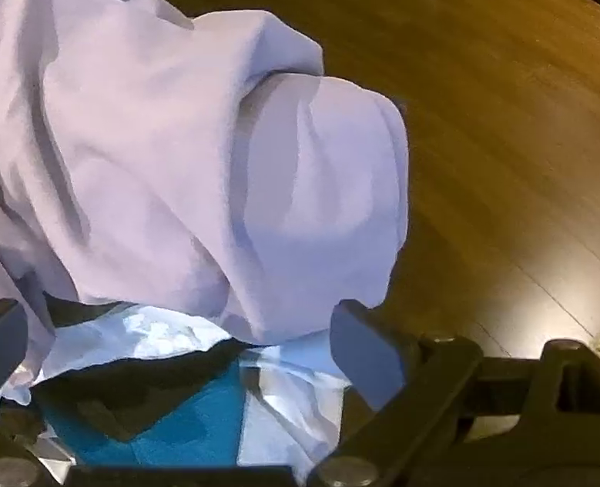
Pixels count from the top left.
Question: How far does pixel (222, 148) sit from pixel (102, 143)? (in millimetres) Answer in JSON.
Answer: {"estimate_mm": 58}

Question: How far does pixel (149, 220) sit from pixel (55, 114)? (in millimetres) Answer in JSON.
Answer: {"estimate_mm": 72}

Question: How far does pixel (278, 152) sit from pixel (2, 85)? (in millimetres) Answer in JSON.
Answer: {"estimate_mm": 144}

Question: I'd like the distance from the camera to pixel (386, 165). (in millimetres) Answer in JSON.
Answer: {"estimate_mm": 315}

Question: Where along the depth axis is pixel (222, 148), counting from the camera? (in millimetres) Answer in JSON.
Answer: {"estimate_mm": 258}

Question: depth from camera for pixel (149, 220)
(in millimetres) Answer in JSON.
Answer: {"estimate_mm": 263}

Question: Compute the depth of pixel (102, 143) in camera coordinates. (in millimetres) Answer in JSON.
Answer: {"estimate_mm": 259}

